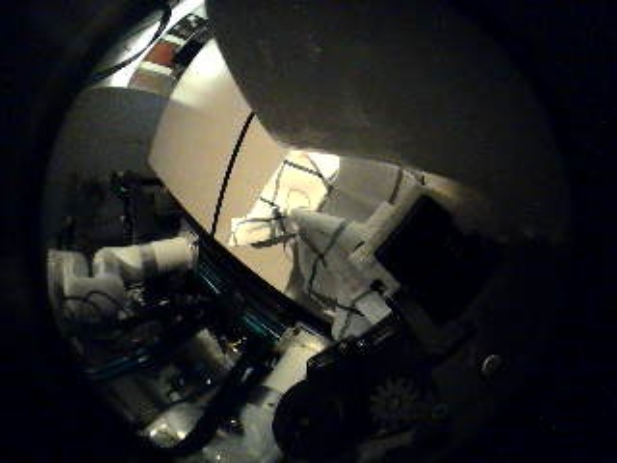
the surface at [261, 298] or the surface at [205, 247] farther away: surface at [205, 247]
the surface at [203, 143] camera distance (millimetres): 266
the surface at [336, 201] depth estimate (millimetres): 131
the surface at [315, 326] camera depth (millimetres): 252
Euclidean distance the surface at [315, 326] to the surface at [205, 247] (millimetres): 357
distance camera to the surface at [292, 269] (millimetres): 204
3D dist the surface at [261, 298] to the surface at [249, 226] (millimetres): 236
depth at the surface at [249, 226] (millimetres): 141
